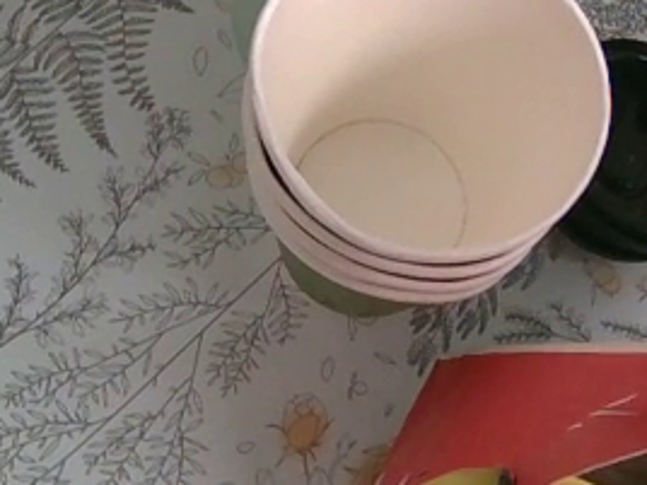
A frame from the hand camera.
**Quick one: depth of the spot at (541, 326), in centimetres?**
37.3 cm

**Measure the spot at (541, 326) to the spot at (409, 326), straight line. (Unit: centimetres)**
5.4 cm

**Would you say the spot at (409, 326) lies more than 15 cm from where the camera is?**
yep

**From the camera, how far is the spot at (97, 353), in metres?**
0.359 m

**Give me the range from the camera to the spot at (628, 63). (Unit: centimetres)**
37.0 cm

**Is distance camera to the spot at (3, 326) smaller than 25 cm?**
nope

